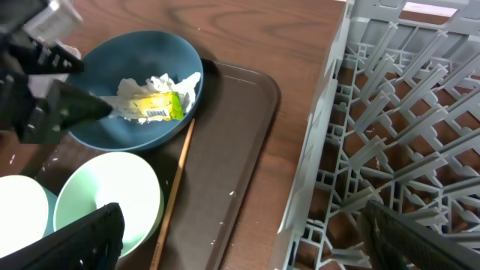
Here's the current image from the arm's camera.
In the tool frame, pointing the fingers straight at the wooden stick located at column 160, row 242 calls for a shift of 92 mm left and 165 mm down.
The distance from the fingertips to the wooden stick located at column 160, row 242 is 232 mm.
